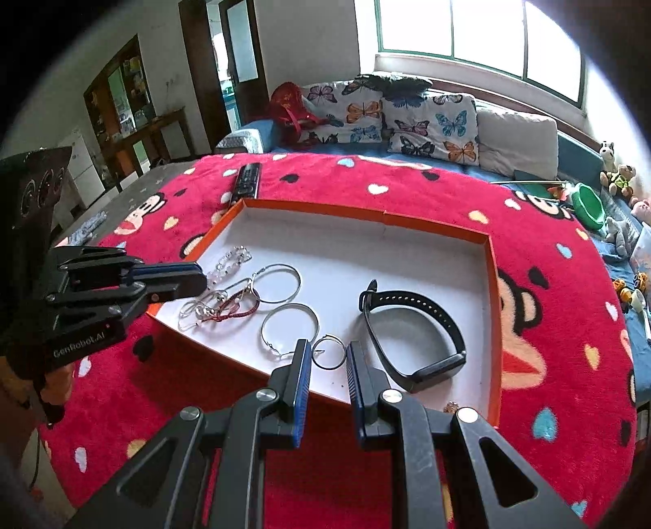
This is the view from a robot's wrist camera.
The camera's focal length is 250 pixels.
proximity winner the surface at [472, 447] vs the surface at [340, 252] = surface at [472, 447]
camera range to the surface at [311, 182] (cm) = 38
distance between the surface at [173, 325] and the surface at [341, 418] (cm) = 18
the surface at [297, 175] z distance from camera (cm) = 39
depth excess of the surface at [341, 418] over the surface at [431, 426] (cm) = 9
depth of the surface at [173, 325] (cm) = 22
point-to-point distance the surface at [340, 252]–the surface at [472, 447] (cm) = 22
